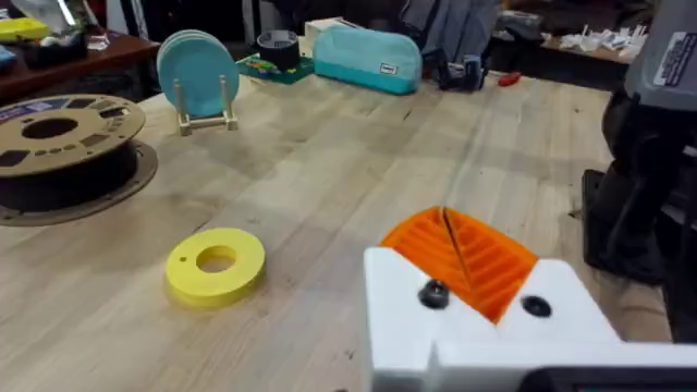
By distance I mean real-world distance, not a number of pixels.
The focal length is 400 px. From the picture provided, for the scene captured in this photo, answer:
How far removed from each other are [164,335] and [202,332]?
2.9 centimetres

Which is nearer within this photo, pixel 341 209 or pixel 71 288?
pixel 71 288

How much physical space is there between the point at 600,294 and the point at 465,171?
22.4cm

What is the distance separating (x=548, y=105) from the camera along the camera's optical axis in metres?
0.747

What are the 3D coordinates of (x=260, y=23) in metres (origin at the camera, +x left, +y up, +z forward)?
(0.489, 1.021, 2.293)

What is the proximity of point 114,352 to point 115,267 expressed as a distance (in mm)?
97

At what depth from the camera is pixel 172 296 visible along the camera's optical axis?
1.153ft

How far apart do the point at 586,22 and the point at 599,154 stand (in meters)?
1.453

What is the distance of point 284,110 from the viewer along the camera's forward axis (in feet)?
2.238

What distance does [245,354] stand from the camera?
30.9 centimetres

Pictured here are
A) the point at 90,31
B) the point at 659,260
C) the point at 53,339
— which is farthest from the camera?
the point at 90,31

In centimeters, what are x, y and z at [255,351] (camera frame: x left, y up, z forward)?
(7.1, -11.9, 31.2)

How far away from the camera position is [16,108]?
0.494m

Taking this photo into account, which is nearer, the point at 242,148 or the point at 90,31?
the point at 242,148

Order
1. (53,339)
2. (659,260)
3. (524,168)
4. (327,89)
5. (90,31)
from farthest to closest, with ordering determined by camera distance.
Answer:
(90,31) → (327,89) → (524,168) → (659,260) → (53,339)

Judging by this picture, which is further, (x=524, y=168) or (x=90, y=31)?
(x=90, y=31)

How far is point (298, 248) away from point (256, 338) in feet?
0.357

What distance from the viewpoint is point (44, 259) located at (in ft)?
1.250

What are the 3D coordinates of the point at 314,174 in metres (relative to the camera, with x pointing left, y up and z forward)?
(0.041, 0.033, 0.523)

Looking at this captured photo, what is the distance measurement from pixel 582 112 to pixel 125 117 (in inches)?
29.30

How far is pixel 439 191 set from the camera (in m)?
0.504

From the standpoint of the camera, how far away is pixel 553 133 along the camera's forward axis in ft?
2.141

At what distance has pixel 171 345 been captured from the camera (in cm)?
31.3
